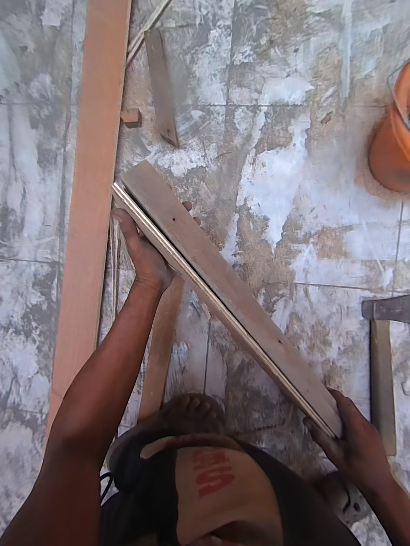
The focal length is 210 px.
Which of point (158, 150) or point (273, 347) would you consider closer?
point (273, 347)

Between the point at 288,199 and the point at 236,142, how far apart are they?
7.06 inches

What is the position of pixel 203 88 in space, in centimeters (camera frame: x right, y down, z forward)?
(-0.3, -43.0, 50.1)

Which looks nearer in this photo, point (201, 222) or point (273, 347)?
point (273, 347)

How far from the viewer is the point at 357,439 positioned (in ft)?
1.06

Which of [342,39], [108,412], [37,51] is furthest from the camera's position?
[37,51]

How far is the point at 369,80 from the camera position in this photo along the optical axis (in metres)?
0.46

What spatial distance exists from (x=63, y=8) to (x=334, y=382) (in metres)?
1.09

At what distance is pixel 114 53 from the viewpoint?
1.574 ft

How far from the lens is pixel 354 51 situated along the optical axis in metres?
0.47

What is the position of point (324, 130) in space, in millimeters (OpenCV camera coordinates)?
(266, -317, 476)

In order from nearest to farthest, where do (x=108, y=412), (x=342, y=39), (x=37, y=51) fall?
1. (x=108, y=412)
2. (x=342, y=39)
3. (x=37, y=51)

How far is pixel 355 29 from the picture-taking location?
465 mm

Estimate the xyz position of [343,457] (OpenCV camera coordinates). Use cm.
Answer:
(21.4, 28.6, 33.3)

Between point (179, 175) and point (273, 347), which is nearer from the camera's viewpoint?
point (273, 347)

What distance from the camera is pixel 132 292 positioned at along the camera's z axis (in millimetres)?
323

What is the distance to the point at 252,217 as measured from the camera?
0.50m

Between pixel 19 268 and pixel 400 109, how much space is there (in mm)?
845

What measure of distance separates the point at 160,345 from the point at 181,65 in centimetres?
66.3

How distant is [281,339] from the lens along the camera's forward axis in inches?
12.28

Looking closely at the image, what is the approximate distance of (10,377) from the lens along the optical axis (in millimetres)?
581

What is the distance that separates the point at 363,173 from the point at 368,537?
80.6 centimetres

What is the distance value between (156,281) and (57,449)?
0.741ft
